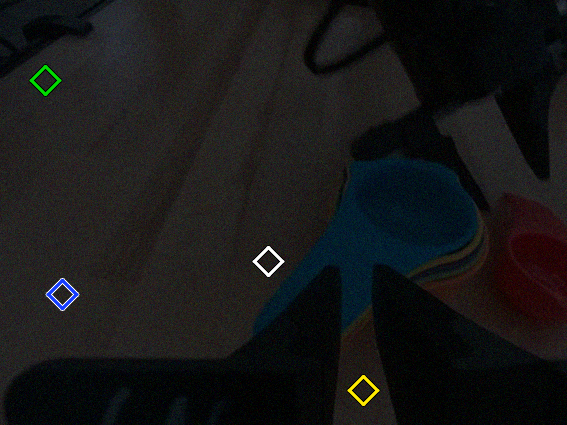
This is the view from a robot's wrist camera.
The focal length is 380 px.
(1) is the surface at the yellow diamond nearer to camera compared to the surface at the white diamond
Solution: yes
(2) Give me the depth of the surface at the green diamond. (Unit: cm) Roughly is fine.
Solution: 35
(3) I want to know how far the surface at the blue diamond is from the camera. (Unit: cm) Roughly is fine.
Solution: 21
